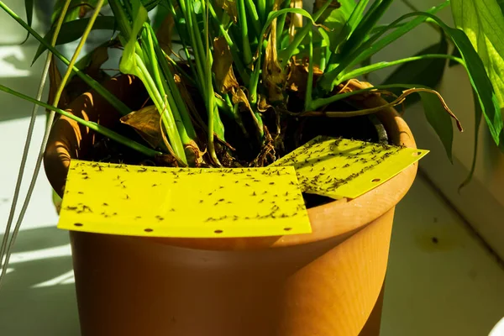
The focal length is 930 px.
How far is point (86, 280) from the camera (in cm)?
56.5
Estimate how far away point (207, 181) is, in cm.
52.1
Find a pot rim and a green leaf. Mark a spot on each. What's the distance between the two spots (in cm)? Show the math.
Pot rim: at (319, 216), depth ≈ 50.4 cm
Green leaf: at (477, 79), depth ≈ 54.8 cm
Gap in the image plane ≈ 12.4 cm
Depth gap = 54.8 - 50.4 = 4.4 cm
Distance = √(gap in the image plane² + depth gap²) = √(12.4² + 4.4²) = 13.2 cm
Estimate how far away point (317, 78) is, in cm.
63.3
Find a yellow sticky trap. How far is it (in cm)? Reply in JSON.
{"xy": [181, 200], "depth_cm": 50.4}
